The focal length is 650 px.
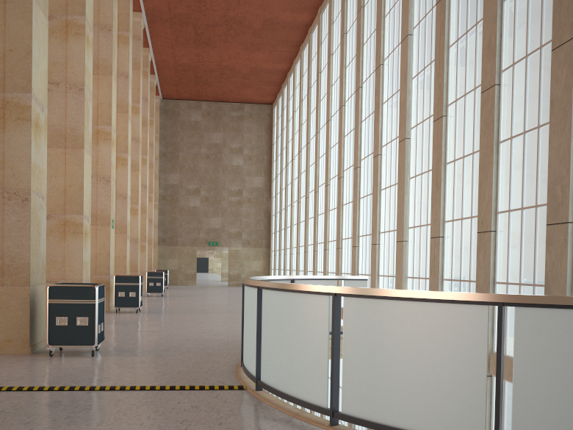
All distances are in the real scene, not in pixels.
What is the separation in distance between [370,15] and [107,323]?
1698 centimetres

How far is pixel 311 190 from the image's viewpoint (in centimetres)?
4147

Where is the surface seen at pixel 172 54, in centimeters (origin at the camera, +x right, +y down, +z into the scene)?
(-835, -1167, 4887)

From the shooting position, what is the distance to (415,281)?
21.4 metres

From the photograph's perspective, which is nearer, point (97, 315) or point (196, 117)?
point (97, 315)

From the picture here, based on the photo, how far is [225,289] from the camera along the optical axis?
52.0m

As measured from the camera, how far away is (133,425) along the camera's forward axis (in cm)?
779

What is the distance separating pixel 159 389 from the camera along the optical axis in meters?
10.1

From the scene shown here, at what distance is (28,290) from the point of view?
13851 mm

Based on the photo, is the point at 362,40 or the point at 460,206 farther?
the point at 362,40

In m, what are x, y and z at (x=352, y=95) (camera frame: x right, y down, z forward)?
(3.08, -5.56, 31.27)

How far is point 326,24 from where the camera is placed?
38334 millimetres

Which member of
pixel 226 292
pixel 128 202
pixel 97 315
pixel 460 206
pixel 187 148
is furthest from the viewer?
pixel 187 148

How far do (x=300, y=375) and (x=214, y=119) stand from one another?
2181 inches

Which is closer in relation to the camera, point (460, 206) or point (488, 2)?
point (488, 2)

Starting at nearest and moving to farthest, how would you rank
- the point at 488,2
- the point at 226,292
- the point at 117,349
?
the point at 117,349
the point at 488,2
the point at 226,292

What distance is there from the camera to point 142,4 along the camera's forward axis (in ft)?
130

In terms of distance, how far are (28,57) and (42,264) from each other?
457cm

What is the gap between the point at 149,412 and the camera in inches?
335

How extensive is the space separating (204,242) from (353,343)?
5438 cm

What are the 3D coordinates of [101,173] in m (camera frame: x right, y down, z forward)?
(-7.69, -1.69, 27.16)

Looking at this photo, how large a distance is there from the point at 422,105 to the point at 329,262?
49.3 ft

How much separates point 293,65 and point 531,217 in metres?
37.9
